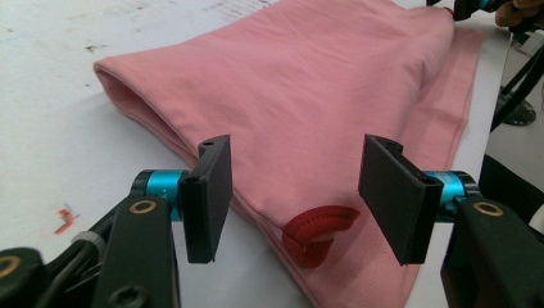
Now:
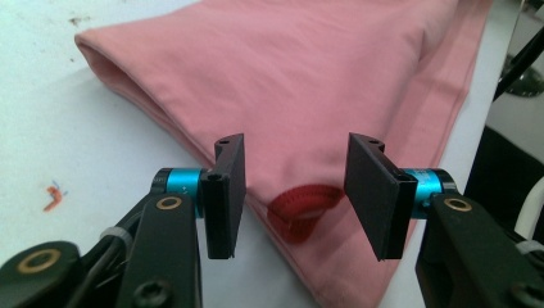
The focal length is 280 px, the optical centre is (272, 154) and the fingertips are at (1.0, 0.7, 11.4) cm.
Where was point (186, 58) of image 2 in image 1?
[201, 85]
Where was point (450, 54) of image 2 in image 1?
[448, 85]
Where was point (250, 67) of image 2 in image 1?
[259, 94]
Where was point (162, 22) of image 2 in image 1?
[176, 51]
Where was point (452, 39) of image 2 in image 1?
[448, 71]
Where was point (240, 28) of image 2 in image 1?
[249, 58]
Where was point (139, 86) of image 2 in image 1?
[154, 111]
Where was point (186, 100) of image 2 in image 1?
[200, 126]
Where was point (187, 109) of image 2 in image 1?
[201, 134]
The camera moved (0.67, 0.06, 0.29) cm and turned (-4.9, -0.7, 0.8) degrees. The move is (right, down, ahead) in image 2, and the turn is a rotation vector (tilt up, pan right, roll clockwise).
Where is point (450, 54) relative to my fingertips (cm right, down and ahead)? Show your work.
Same point in image 1: (448, 85)
Lens distortion: small
With the camera's turn undone = (448, 85) rotated by (4.9, 0.7, -0.8) degrees = (456, 56)
Parallax in x = 456 − 450 = 6 px, too small to triangulate
Depth ≈ 23.3 cm
Right of the camera ≈ 15.1 cm
Down from the camera ≈ -8.4 cm
Offset = (right, down, depth) − fingertips = (15.1, -8.4, 23.3) − (1.0, 0.7, 11.4) = (14.1, -9.1, 11.9) cm
Would the fingertips close on that exact spot? no
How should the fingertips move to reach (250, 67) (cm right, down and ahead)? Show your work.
Same point in image 1: (259, 94)
Lens distortion: small
With the camera's turn undone = (259, 94) rotated by (4.9, 0.7, -0.8) degrees = (261, 69)
Parallax in x = 261 − 250 = 11 px
Pixels from centre = 261 − 272 = -11 px
Depth = (focal length × move right − pixels from centre × move ahead) ÷ parallax = (280 × 0.67 − (-11) × 0.29) ÷ 11 = (187.6 − (-3.19)) ÷ 11 = 190.79 ÷ 11 = 17.3 cm
Right of the camera = (x − centre x) × depth ÷ focal length = (250 − 272) × 17.3 ÷ 280 = -1.4 cm
Down from the camera = (y − centre y) × depth ÷ focal length = (67 − 154) × 17.3 ÷ 280 = -5.4 cm
Offset = (right, down, depth) − fingertips = (-1.4, -5.4, 17.3) − (1.0, 0.7, 11.4) = (-2.4, -6.1, 5.9) cm
Would the fingertips close on that exact spot? no
